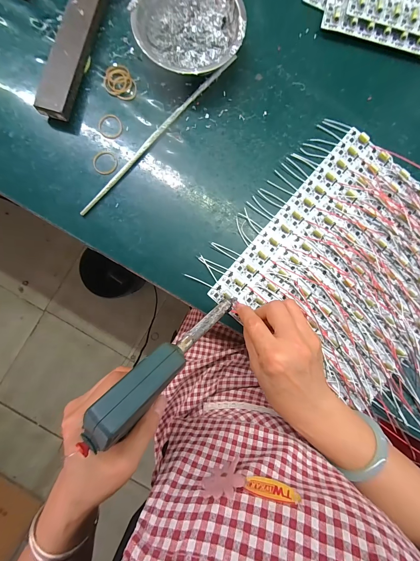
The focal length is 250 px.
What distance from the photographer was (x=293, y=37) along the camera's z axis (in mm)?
321

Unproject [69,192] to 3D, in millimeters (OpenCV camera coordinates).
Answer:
(-178, -111, 310)

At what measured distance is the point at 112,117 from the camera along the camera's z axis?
1.021 ft

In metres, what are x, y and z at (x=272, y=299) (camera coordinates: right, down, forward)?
(0.079, 0.024, 0.309)

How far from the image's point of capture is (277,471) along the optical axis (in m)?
0.213

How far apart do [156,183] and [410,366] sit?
39.5 cm

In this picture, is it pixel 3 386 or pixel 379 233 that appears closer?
pixel 379 233

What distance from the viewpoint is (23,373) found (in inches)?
39.52

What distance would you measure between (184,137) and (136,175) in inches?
3.09

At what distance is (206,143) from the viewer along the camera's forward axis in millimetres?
314

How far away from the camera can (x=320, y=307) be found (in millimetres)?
308

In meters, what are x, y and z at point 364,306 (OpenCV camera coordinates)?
(0.193, 0.033, 0.307)

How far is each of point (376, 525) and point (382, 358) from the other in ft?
0.586

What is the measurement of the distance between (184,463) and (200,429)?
45 millimetres

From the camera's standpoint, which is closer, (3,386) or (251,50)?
(251,50)

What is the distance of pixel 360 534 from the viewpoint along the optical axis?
0.166 m

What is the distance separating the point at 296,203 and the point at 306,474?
28.7 centimetres

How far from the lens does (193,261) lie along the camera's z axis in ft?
1.011

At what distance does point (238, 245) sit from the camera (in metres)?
0.310

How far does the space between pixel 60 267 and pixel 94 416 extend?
38.11 inches
